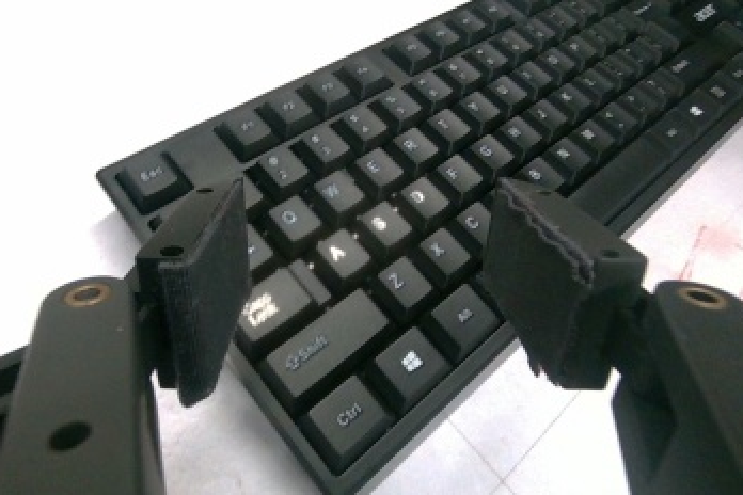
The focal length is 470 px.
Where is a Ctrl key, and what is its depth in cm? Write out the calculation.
Pixel: (344, 423)
Edge pixels: (316, 449), (375, 399)
Size in pixels = √((375 - 316)² + (449 - 399)²) = 77 px
True size ≈ 2.0 cm
Depth = focal length × true size / size in pixels = 470 × 2.0 / 77 = 12.2 cm
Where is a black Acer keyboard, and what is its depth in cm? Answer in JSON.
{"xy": [577, 97], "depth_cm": 19.9}
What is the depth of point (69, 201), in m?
0.16
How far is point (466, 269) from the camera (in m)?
0.15
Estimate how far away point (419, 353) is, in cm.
13.5
